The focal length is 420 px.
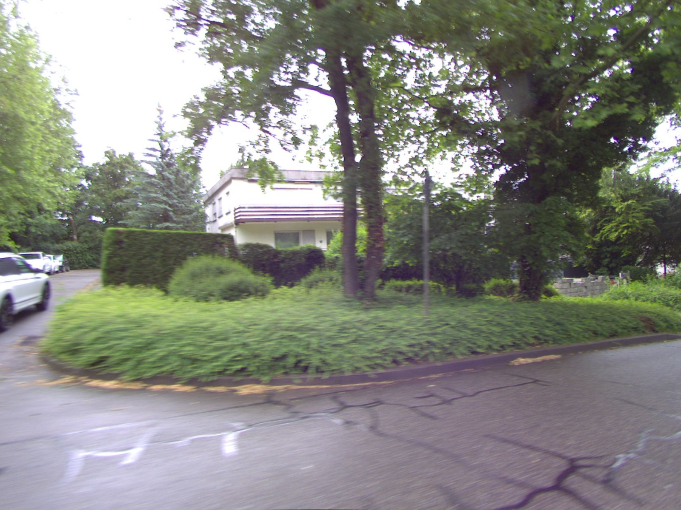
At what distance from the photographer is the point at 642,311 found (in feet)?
36.7

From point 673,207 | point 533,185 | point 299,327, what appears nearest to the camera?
point 299,327

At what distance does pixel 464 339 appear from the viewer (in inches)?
284

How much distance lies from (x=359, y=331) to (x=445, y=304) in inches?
137

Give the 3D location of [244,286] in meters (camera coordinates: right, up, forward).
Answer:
(-2.35, -0.73, 10.08)

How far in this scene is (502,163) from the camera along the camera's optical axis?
13.3 m

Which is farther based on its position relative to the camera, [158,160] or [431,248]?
[158,160]

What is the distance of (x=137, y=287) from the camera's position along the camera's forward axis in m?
10.7

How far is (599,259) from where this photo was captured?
25455 mm

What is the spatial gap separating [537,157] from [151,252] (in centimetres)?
1171

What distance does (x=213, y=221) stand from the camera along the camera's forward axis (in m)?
34.2

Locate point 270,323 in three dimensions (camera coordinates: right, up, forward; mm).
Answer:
(-1039, -976, 6168)

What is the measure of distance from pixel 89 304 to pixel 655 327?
524 inches

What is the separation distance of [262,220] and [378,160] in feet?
63.4

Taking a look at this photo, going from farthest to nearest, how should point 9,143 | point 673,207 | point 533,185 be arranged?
1. point 673,207
2. point 9,143
3. point 533,185

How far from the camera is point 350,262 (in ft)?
30.1

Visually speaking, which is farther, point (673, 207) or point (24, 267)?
point (673, 207)

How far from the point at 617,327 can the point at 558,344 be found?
3036 millimetres

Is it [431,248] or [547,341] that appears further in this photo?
[431,248]

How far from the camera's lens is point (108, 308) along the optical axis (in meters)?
7.04

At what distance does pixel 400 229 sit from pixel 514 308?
12.5 ft

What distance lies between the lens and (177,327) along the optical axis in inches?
234

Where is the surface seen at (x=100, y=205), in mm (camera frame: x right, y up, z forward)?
(-25700, 5122, 43636)
